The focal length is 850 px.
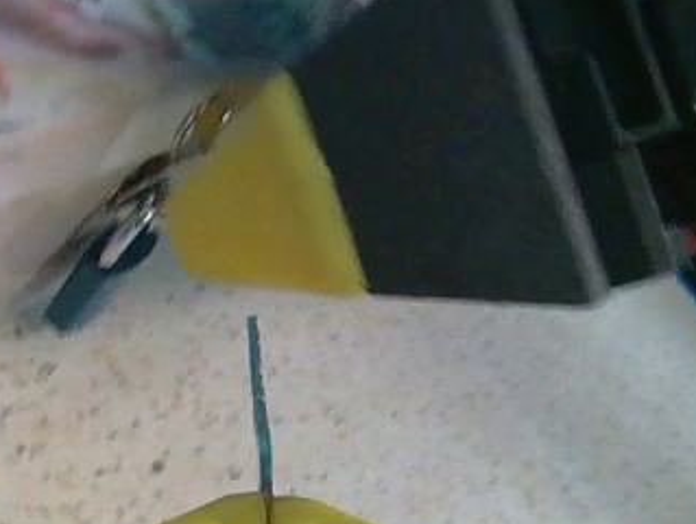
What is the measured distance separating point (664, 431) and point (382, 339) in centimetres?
20.9

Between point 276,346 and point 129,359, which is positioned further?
point 276,346

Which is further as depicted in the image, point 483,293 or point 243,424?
point 243,424

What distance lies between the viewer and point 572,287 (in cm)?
12.4

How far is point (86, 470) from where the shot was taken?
19.6 cm

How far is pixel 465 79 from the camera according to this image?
0.12 meters

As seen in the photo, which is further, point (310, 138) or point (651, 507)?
point (651, 507)

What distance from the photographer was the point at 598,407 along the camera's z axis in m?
0.42

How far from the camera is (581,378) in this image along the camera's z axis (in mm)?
431

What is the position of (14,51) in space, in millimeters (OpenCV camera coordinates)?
(-53, -34, 130)

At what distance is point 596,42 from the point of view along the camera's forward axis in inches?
5.20

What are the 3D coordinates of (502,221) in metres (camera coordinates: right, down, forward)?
(0.022, -0.006, 0.124)

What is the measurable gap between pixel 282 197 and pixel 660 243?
2.18 inches

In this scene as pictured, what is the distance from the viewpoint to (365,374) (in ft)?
0.99

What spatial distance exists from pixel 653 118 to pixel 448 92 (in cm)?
3.1

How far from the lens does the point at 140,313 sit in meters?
0.24

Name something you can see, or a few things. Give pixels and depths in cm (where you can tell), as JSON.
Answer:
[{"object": "speckled beige tabletop", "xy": [496, 409], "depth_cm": 35.3}, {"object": "tiny bluish-dark padlock", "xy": [97, 278], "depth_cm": 19.7}, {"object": "thin grey metal key", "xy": [258, 394]}]

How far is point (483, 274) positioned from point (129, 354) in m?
0.13
